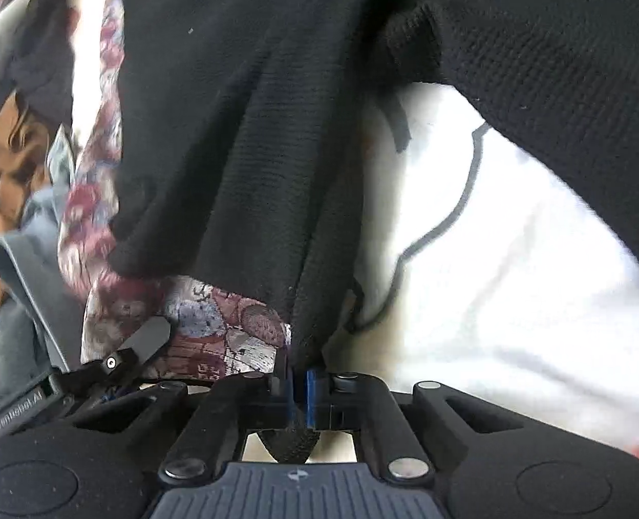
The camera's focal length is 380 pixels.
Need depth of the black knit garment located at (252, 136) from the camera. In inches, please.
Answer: ~5.9 inches
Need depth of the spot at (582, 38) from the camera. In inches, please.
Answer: ~3.1 inches
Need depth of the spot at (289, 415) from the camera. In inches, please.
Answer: ~3.7 inches
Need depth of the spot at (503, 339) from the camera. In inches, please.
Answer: ~4.3 inches
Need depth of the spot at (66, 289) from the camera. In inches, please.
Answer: ~11.6 inches
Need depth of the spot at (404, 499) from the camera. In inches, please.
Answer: ~1.9 inches
